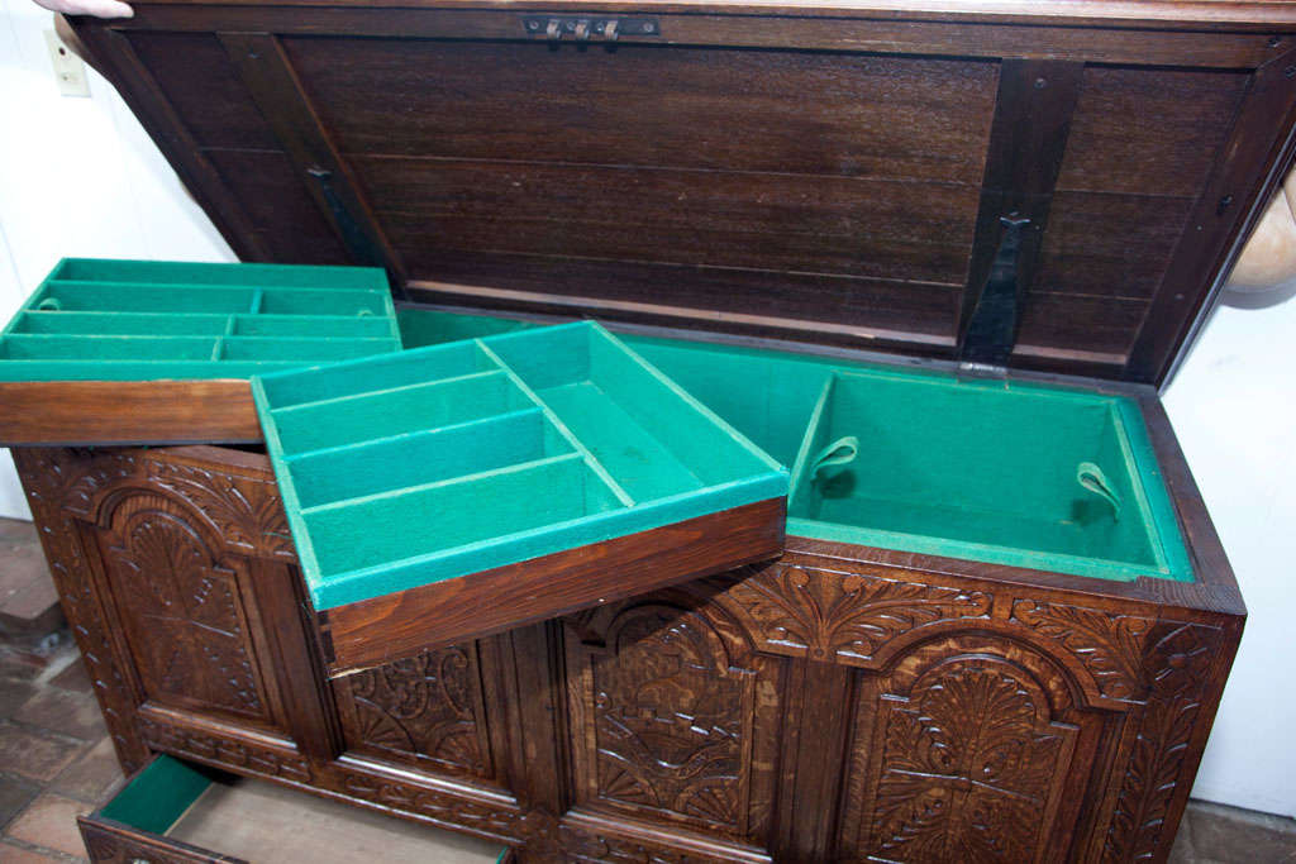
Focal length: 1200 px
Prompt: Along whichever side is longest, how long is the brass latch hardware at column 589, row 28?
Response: Around 0.15 meters, longest side.

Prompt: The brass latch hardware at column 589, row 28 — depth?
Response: About 1.32 meters.

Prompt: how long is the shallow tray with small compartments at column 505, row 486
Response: Roughly 0.54 meters.

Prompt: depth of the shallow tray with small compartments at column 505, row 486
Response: I'd estimate 1.26 meters.

